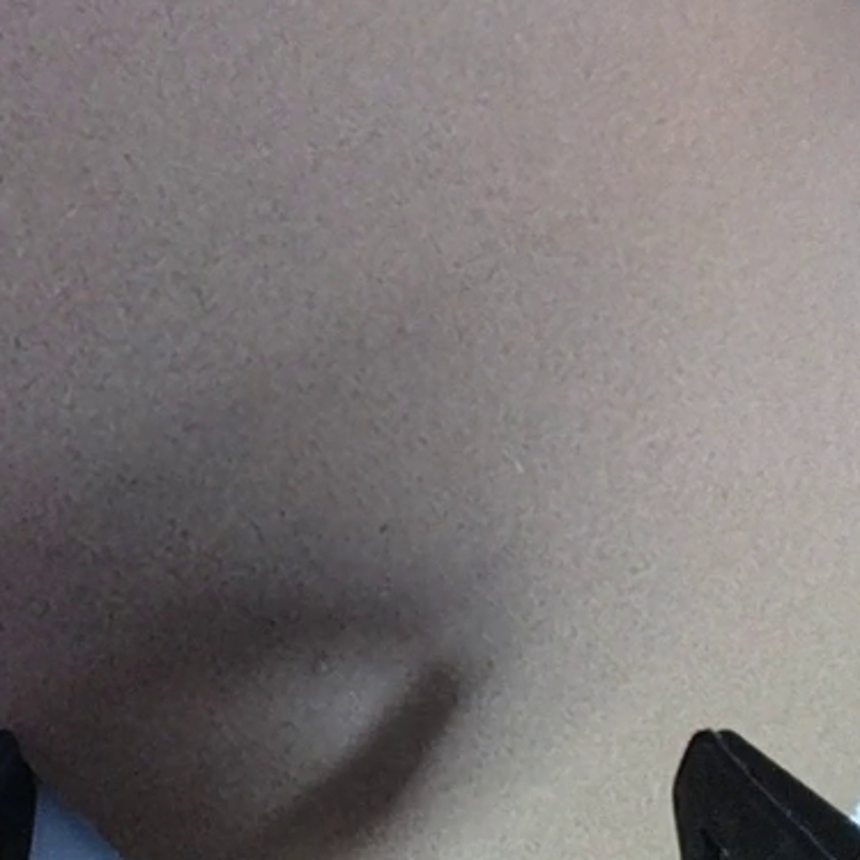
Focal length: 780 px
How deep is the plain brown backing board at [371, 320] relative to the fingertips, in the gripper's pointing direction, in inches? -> 2.1
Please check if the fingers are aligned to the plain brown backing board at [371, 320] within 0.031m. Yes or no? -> No
